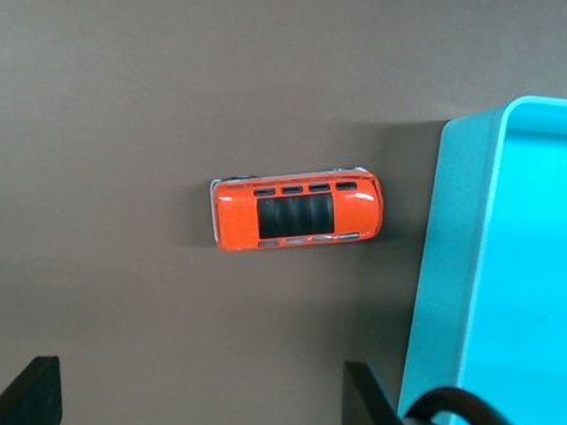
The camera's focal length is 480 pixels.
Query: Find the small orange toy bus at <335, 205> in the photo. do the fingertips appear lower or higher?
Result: lower
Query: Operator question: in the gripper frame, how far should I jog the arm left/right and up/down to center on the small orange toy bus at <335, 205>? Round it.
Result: right 8 cm, up 3 cm
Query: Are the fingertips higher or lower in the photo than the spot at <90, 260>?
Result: lower
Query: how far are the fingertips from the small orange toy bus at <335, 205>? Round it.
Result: 18 cm
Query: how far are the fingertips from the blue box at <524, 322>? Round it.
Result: 33 cm
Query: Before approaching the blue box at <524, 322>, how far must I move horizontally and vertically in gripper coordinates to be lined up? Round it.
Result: right 24 cm, down 7 cm
